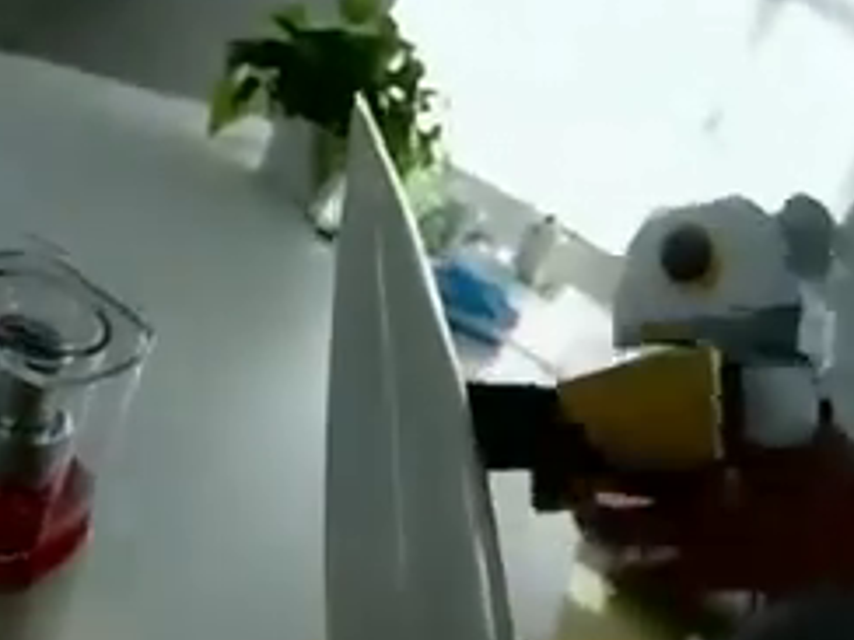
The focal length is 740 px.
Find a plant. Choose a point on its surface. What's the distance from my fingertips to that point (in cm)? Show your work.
Where the fingertips would meet: at (415, 597), depth ≈ 12.4 cm
Plant: at (302, 68), depth ≈ 111.9 cm
Forward = object depth - fingertip depth = 111.9 - 12.4 = 99.5 cm
Right of the fingertips ≈ -19.9 cm
Down from the fingertips ≈ -43.4 cm
Distance = √(forward² + right² + down²) = √(99.5² + (-19.9)² + (-43.4)²) = 110.4 cm
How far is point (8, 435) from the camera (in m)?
0.115
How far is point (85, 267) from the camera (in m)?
0.544
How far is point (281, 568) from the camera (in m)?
0.346
